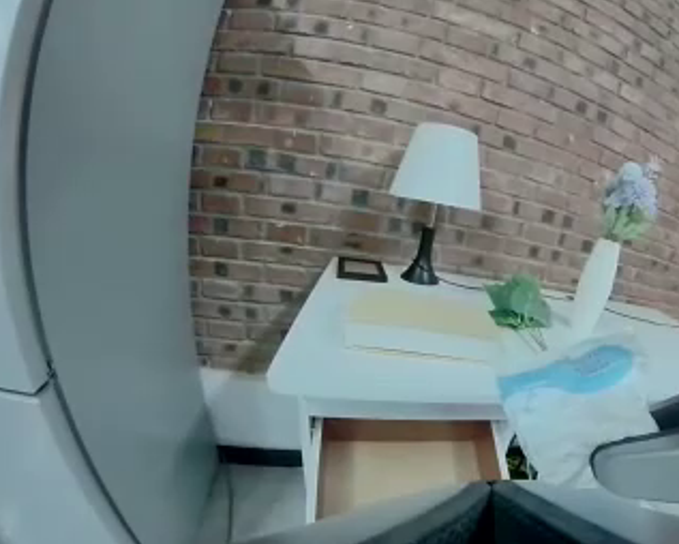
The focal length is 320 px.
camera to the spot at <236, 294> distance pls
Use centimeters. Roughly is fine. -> Around 99 cm
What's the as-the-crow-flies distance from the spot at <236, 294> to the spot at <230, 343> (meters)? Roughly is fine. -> Around 0.16 m
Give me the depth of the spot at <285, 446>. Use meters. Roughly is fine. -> Around 1.07 m
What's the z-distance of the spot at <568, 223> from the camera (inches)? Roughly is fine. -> Around 33 in
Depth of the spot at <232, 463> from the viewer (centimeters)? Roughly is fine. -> Around 109 cm
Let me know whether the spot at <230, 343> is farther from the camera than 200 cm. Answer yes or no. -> No
